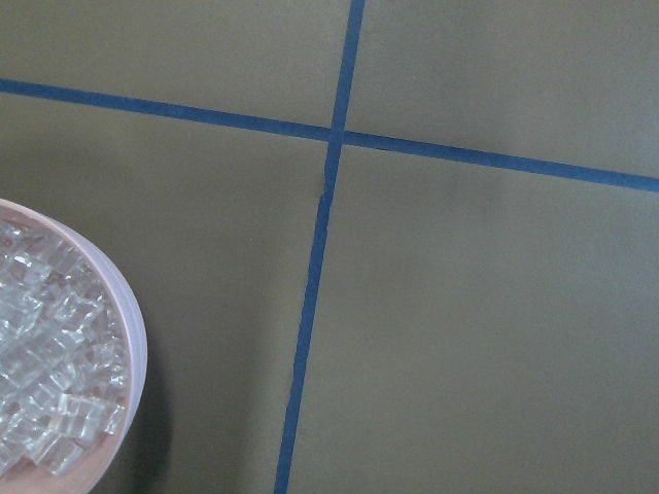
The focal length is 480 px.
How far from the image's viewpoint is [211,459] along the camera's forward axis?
0.365 m

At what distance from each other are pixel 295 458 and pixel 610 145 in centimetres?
33.6

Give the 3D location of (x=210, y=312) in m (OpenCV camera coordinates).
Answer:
(-0.091, 0.051, 0.362)

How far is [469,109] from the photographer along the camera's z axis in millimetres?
357

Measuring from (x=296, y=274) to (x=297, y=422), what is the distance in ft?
0.373

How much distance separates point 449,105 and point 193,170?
199 mm

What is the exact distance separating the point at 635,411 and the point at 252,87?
38.1cm

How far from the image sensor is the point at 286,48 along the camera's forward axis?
0.357 m

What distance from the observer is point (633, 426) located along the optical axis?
36.2 cm

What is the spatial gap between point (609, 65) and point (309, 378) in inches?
12.85

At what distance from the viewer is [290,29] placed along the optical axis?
1.171 feet

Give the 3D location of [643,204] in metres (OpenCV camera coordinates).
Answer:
(0.236, -0.031, 0.358)

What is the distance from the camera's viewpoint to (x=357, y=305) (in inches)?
14.24

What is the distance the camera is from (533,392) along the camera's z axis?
0.362 metres

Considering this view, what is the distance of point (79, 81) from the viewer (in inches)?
14.13

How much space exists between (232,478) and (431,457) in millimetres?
154

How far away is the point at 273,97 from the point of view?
35.8cm

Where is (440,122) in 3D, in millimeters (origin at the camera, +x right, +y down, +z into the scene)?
(82, -92, 358)
